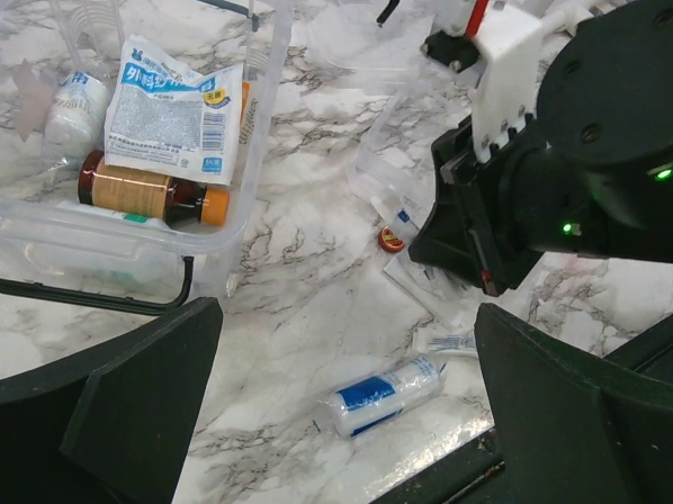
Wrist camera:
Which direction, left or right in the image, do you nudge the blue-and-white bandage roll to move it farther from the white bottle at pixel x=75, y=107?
Right.
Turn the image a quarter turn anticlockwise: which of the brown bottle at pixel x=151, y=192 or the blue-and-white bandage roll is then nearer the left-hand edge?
The brown bottle.
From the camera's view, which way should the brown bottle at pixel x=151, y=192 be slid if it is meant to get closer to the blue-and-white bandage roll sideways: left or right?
Right.
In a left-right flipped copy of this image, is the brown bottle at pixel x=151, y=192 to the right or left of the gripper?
Right.
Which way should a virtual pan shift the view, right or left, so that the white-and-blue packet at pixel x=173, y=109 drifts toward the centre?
Left.
